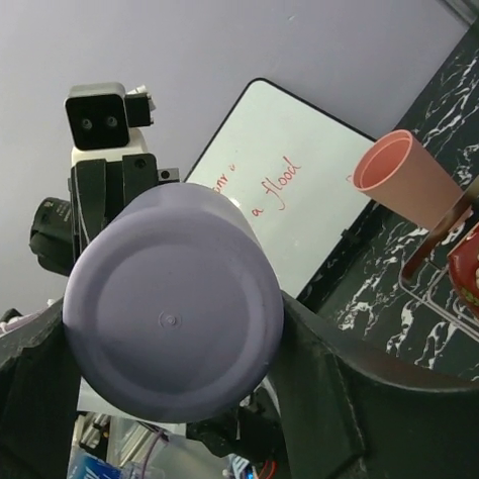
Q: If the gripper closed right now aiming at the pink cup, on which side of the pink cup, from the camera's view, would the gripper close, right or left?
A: Left
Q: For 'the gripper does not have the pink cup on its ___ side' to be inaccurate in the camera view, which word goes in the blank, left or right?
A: Right
